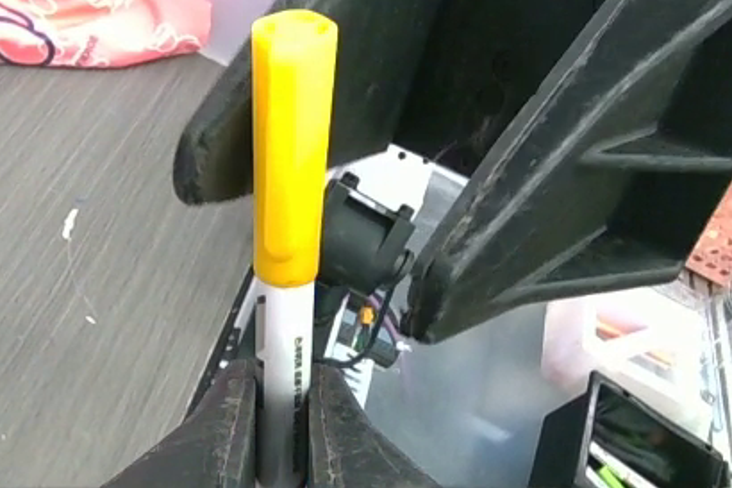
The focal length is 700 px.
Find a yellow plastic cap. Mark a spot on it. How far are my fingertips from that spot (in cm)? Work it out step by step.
Where the fingertips would meet: at (275, 377), depth ≈ 14.9 cm
Yellow plastic cap: at (291, 43), depth ≈ 9.8 cm
Ahead = object depth - fingertip depth = 9.8 - 14.9 = -5.1 cm
Right of the fingertips ≈ 0.3 cm
Down from the fingertips ≈ -5.3 cm
Total distance = √(ahead² + right² + down²) = √((-5.1)² + 0.3² + (-5.3)²) = 7.4 cm
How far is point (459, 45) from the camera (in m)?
0.16
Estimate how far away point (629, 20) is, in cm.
10.1
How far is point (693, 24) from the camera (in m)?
0.10
